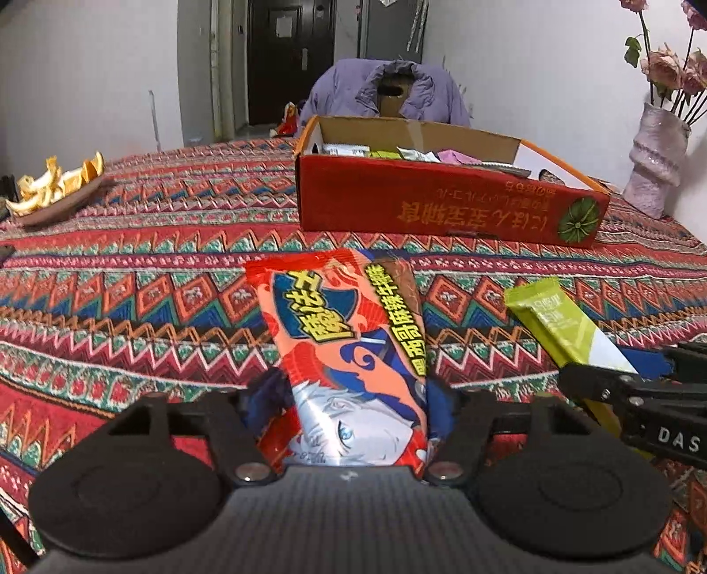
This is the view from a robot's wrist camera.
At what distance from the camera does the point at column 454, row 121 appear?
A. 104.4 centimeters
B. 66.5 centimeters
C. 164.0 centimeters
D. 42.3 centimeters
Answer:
A. 104.4 centimeters
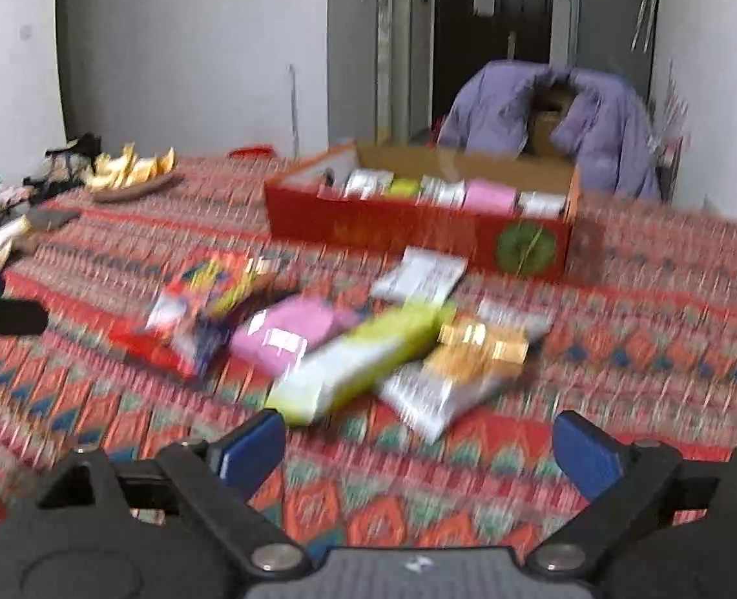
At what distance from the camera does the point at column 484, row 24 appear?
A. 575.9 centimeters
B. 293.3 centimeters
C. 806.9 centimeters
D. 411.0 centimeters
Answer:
D. 411.0 centimeters
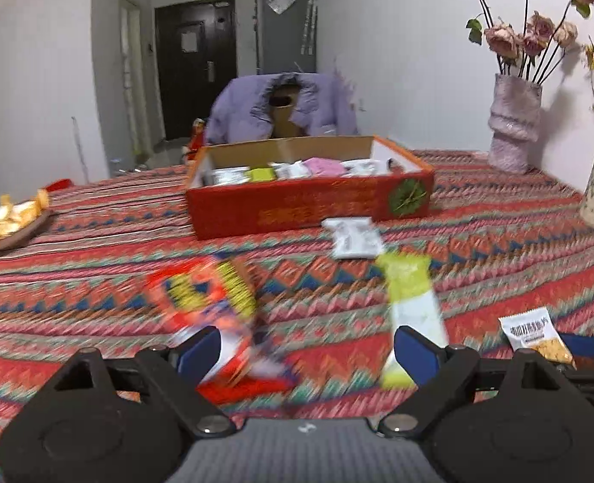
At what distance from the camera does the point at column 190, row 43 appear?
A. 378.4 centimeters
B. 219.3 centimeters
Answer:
A. 378.4 centimeters
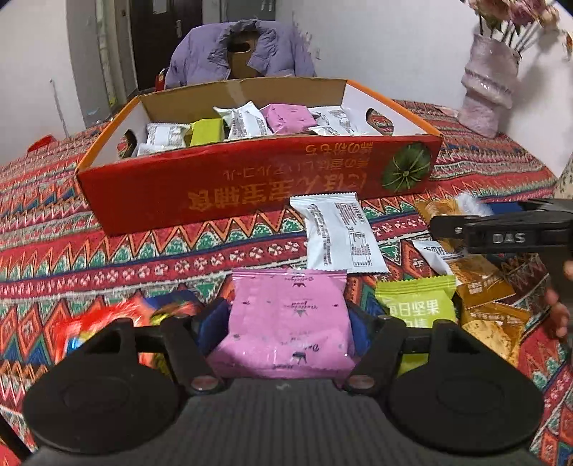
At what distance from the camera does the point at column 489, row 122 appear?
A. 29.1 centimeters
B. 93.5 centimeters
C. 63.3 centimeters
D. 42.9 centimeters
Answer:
D. 42.9 centimeters
